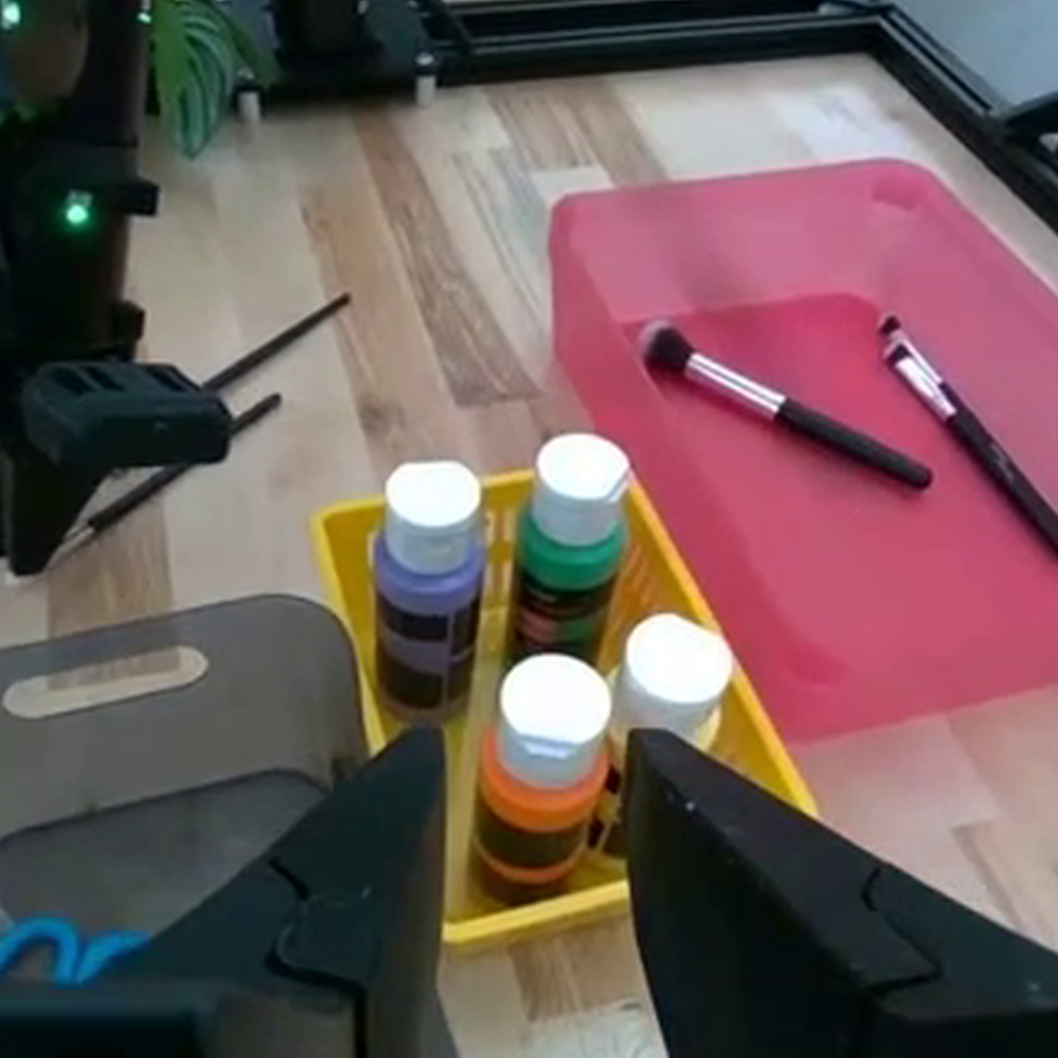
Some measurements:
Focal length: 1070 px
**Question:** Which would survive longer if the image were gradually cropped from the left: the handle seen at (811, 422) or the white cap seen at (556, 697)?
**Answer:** the handle

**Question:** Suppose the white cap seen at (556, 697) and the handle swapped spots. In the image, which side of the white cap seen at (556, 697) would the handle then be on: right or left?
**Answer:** left

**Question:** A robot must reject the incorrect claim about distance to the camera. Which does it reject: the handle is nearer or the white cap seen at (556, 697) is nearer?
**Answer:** the handle is nearer

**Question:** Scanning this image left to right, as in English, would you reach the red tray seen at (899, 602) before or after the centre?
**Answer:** after

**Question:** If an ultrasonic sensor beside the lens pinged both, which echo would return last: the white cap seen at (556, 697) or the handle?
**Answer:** the handle

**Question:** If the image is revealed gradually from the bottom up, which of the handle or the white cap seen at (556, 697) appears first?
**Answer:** the white cap

